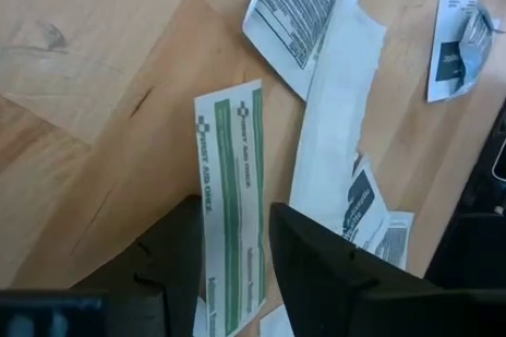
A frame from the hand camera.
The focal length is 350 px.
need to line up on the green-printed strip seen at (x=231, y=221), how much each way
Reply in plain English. Shift 0.0cm left and 0.4cm down.
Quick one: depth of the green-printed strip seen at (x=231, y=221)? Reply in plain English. The camera is 11.4cm from the green-printed strip seen at (x=231, y=221).
